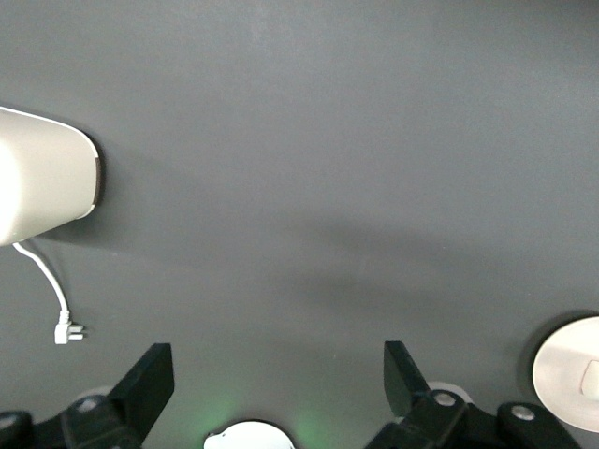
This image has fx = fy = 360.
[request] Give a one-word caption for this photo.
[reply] Gripper
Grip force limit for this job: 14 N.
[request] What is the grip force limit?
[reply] 14 N
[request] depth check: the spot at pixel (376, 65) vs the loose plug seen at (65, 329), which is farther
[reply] The loose plug seen at (65, 329).
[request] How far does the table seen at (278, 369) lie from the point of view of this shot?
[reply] Around 617 mm.
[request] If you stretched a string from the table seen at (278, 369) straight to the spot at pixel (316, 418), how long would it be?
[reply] roughly 122 mm
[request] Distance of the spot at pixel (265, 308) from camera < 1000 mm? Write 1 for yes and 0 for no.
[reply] 1
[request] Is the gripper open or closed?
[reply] The gripper is open.
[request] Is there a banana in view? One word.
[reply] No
